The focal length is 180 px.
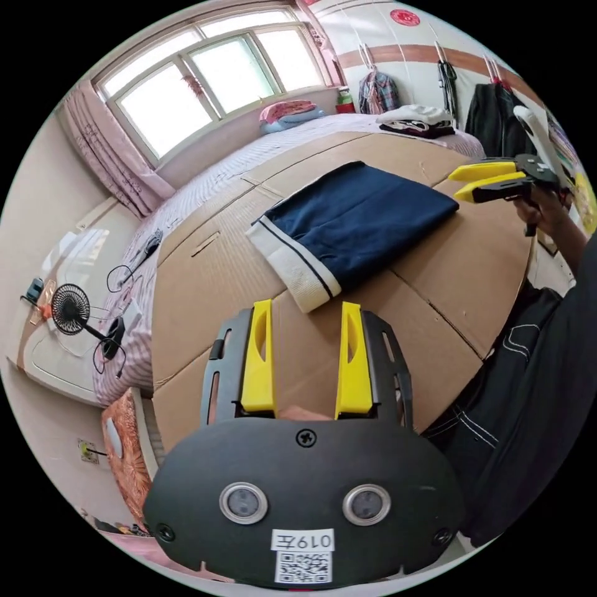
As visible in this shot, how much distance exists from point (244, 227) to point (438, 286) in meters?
0.463

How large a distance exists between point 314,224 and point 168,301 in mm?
437

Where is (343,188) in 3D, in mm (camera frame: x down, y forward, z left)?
(-256, 339, -94)

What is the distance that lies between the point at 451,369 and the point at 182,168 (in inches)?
111.72

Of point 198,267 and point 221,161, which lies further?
point 221,161

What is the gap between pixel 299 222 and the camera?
298mm

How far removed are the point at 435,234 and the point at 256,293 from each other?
341 millimetres

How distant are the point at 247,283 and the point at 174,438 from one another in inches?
13.39

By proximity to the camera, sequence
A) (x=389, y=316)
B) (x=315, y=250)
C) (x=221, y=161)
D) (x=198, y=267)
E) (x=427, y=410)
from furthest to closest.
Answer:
(x=221, y=161) → (x=198, y=267) → (x=315, y=250) → (x=389, y=316) → (x=427, y=410)

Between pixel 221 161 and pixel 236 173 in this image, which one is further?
pixel 221 161

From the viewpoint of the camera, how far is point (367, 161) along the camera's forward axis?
1.435 ft

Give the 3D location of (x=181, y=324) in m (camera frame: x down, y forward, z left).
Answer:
(0.050, 0.344, 0.276)

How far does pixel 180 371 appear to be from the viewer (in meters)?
0.281

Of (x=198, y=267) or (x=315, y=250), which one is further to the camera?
(x=198, y=267)

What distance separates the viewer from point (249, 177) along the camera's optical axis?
2.229ft

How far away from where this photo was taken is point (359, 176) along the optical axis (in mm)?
348

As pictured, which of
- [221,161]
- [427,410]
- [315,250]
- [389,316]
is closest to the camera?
[427,410]

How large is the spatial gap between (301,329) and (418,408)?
0.604 feet

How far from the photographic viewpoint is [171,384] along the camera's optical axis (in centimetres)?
27.3

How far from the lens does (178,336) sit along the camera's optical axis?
1.081 ft

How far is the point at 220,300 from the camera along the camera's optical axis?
33.3 centimetres

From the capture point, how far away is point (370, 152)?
47.5cm

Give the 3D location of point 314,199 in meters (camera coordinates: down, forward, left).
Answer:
(-0.220, 0.339, -0.029)
